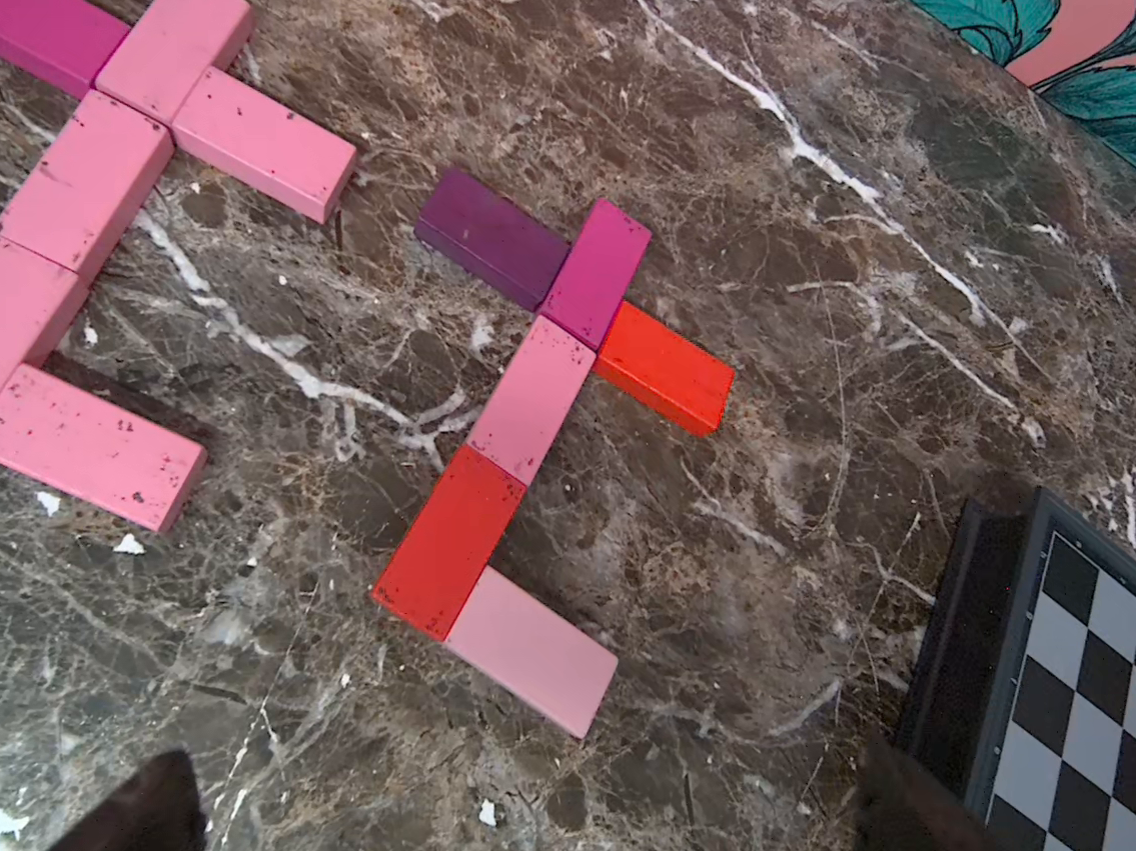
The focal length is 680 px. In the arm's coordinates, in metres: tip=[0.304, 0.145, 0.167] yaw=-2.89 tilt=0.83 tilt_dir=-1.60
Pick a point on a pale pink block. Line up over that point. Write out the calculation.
Pale pink block: pixel (514, 638)
Going straight down, the gripper lands at: (397, 698)
Offset right in the image ≈ 0.039 m
Offset up in the image ≈ 0.019 m
Image right, in the arm's axes = (cos(yaw), sin(yaw)) = (cos(-2.89), sin(-2.89)) = (-0.969, -0.249)
Image up, in the arm's axes = (-sin(yaw), cos(yaw)) = (0.249, -0.969)
Move = offset right * image right + offset up * image up = 0.039 * (-0.969, -0.249) + 0.019 * (0.249, -0.969) = (-0.033, -0.028) m
Target = tip + move = (0.304, 0.145) + (-0.033, -0.028) = (0.271, 0.117) m
Distance to move = sqrt((-0.033)^2 + (-0.028)^2) = 0.043 m
Already lined up (within 0.02 m)? 0.043 >= 0.02, so no
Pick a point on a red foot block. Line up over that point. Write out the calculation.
Red foot block: pixel (427, 579)
Going straight down, the gripper lands at: (397, 698)
Offset right in the image ≈ 0.007 m
Offset up in the image ≈ 0.038 m
Image right, in the arm's axes = (cos(yaw), sin(yaw)) = (cos(-2.89), sin(-2.89)) = (-0.969, -0.249)
Image up, in the arm's axes = (-sin(yaw), cos(yaw)) = (0.249, -0.969)
Move = offset right * image right + offset up * image up = 0.007 * (-0.969, -0.249) + 0.038 * (0.249, -0.969) = (0.003, -0.039) m
Target = tip + move = (0.304, 0.145) + (0.003, -0.039) = (0.307, 0.106) m
Distance to move = sqrt(0.003^2 + (-0.039)^2) = 0.039 m
Already lined up (within 0.02 m)? 0.039 >= 0.02, so no
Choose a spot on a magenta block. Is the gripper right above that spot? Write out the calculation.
Magenta block: pixel (1, 4)
Going straight down, the gripper lands at: (397, 698)
Offset right in the image ≈ -0.158 m
Offset up in the image ≈ 0.217 m
Image right, in the arm's axes = (cos(yaw), sin(yaw)) = (cos(-2.89), sin(-2.89)) = (-0.969, -0.249)
Image up, in the arm's axes = (-sin(yaw), cos(yaw)) = (0.249, -0.969)
Move = offset right * image right + offset up * image up = -0.158 * (-0.969, -0.249) + 0.217 * (0.249, -0.969) = (0.207, -0.171) m
Target = tip + move = (0.304, 0.145) + (0.207, -0.171) = (0.511, -0.026) m
Distance to move = sqrt(0.207^2 + (-0.171)^2) = 0.268 m
Lined up (within 0.02 m)? 0.268 >= 0.02, so no
